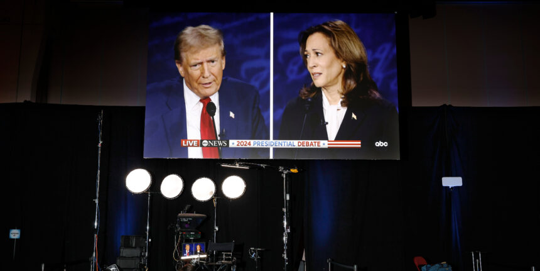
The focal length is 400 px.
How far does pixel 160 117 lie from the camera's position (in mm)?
5922

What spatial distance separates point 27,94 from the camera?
658 cm

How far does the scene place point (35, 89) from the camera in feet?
21.8

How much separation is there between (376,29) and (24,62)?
5719 mm

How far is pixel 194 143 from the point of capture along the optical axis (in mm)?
5836

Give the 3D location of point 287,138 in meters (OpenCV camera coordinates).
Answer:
(0.25, 0.04, 5.86)

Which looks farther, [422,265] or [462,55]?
[462,55]

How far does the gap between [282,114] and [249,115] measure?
1.58 feet

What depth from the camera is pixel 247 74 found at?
6.06 m

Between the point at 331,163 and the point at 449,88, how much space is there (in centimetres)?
245

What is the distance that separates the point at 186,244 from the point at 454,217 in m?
4.10

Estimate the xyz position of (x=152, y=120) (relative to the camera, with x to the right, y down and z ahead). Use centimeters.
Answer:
(-171, -22, 590)

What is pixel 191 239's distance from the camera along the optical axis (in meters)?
5.84

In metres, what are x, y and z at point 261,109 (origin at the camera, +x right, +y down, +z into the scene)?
(-0.13, -0.39, 5.97)

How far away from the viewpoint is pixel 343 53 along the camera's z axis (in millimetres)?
6113

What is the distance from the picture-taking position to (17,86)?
6.61 metres

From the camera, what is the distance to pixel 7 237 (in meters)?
6.05

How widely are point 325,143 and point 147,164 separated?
110 inches

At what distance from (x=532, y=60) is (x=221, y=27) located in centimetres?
525
